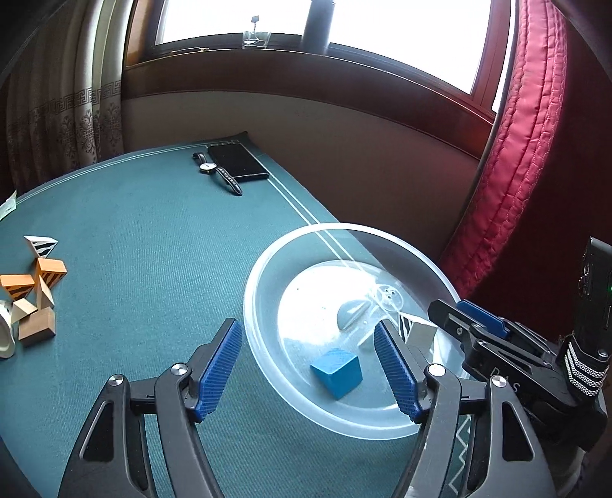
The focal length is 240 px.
Is point (487, 195) more distant from the camera than 18 cm? Write 1 for yes and 0 for no.
=> 1
Is point (215, 391) more distant from the camera than 11 cm? Write 1 for yes and 0 for no.
=> 0
Is point (299, 374) more distant from the camera than 10 cm? Write 1 for yes and 0 for no.
=> 1
Is point (239, 82) more distant from the camera than 70 cm? Write 1 for yes and 0 for no.
=> 0
Is point (482, 141) more distant from the camera than 33 cm? Write 1 for yes and 0 for no.
=> 1
Is point (285, 227) more distant from the camera than 60 cm? Write 1 for yes and 0 for no.
=> 0
Where along the depth axis is point (343, 447), counting from the camera? In centimetres, please.
=> 13.5 cm
Measure point (343, 447) to point (487, 195), straight line. In centimetres, please.
=> 50.7 cm
